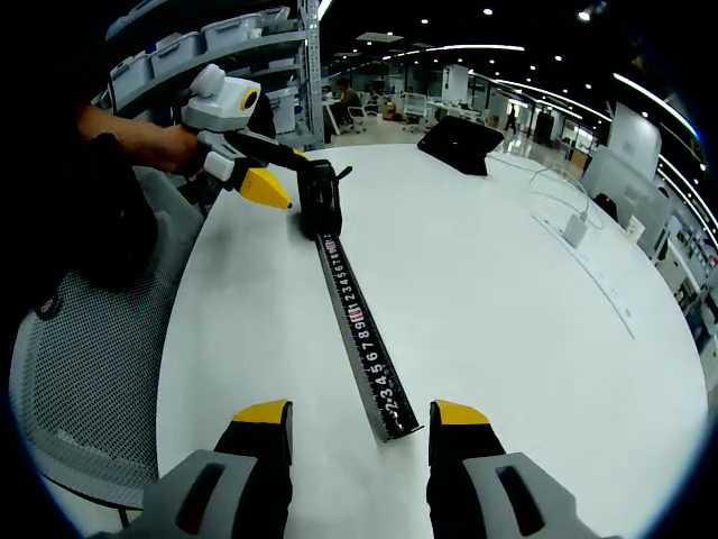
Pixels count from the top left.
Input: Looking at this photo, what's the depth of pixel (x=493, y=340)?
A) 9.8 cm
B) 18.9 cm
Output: B
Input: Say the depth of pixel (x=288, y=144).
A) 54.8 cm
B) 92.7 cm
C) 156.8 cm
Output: B
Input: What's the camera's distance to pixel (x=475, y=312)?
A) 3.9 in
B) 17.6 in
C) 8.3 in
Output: C
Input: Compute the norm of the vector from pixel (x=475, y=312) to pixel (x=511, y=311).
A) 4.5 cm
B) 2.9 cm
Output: A
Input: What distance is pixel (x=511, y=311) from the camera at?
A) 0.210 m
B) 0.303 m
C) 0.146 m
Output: A
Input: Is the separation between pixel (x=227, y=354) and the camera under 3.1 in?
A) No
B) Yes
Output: A
